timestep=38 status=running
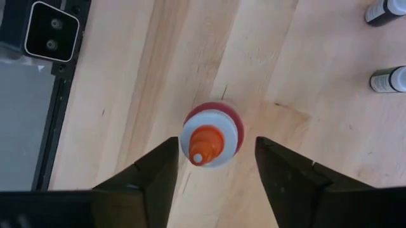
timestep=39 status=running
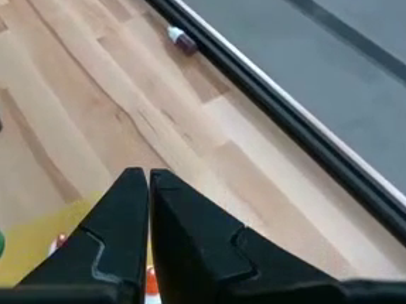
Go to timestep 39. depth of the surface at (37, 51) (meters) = 0.55
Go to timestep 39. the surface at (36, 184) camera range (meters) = 0.45
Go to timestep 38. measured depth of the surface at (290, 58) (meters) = 0.18
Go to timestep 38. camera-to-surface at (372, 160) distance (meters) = 0.17
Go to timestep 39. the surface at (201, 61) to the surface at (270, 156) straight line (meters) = 0.15
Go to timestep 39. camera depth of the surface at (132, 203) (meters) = 0.09
